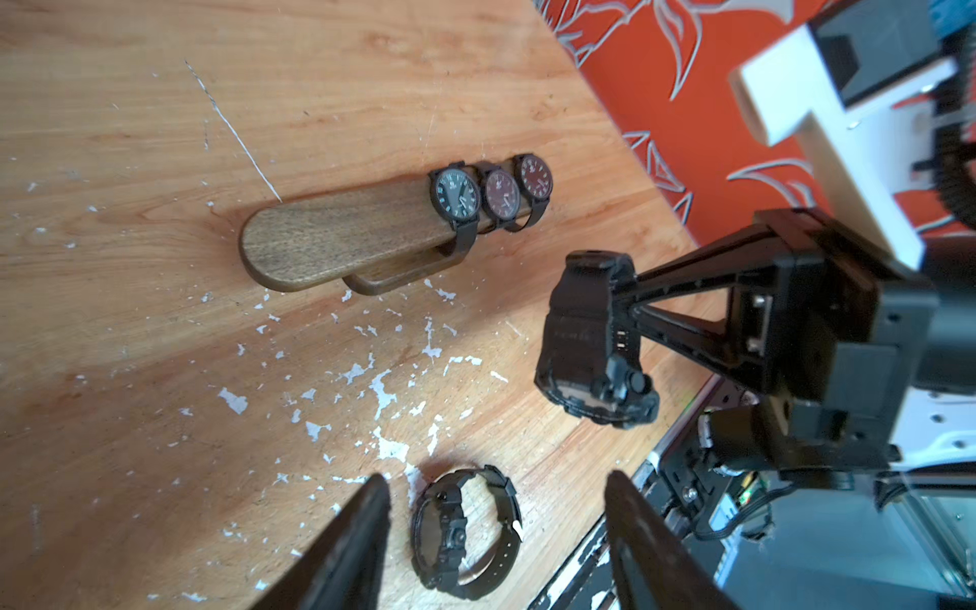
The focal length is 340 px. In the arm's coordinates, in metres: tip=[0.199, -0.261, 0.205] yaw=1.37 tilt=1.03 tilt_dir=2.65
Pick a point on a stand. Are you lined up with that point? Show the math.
Stand: pixel (346, 234)
Spot straight below the gripper: (381, 491)
Gap right in the picture ≈ -0.056 m
Gap up in the picture ≈ 0.139 m
Picture right, in the arm's axes = (cos(yaw), sin(yaw)) = (cos(1.37), sin(1.37)) = (0.199, 0.980)
Picture up, in the arm's axes = (-sin(yaw), cos(yaw)) = (-0.980, 0.199)
Move = gap right × picture right + gap up × picture up = -0.056 × (0.199, 0.980) + 0.139 × (-0.980, 0.199) = (-0.147, -0.027) m
Goal = tip + move = (0.199, -0.261) + (-0.147, -0.027) = (0.052, -0.288) m
Distance to move = √((-0.147)² + (-0.027)²) = 0.149 m
Lined up (within 0.02 m)? 0.149 ≥ 0.02, so no
